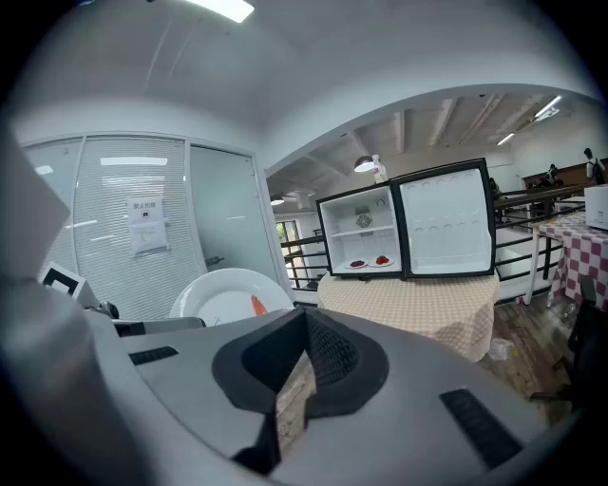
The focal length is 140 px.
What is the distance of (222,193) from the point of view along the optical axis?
1.525m

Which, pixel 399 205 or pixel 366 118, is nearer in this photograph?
pixel 399 205

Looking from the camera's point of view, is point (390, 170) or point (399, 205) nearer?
point (399, 205)

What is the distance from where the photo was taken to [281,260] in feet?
6.648

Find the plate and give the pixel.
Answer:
[223, 296]

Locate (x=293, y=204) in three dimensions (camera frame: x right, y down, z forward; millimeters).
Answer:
(-425, -1213, 4902)

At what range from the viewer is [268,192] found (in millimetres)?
2029

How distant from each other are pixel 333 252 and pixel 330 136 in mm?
1476

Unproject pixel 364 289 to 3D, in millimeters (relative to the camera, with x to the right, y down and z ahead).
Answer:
(289, 248, 653)

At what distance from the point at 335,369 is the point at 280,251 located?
202.0 centimetres

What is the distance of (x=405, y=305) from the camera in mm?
444

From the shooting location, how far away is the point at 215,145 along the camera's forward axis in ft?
4.624

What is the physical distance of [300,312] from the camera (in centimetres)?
9.7

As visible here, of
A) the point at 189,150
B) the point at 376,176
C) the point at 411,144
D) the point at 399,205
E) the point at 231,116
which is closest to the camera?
the point at 399,205

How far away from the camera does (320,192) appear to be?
16.650 ft

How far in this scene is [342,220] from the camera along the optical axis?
95.5 centimetres

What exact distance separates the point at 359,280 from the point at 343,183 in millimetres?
4490

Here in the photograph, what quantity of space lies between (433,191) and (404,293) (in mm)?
433
